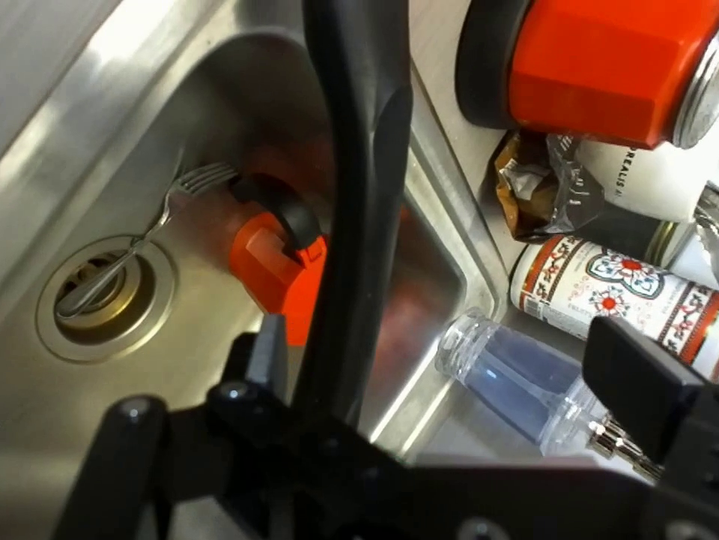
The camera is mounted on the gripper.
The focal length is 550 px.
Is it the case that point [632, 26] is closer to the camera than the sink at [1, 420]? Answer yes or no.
yes
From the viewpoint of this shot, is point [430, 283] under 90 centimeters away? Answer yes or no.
yes
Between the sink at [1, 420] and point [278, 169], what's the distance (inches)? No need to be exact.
about 11 inches
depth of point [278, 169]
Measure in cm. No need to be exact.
about 43 centimeters
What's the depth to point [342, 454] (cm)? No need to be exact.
about 9 centimeters
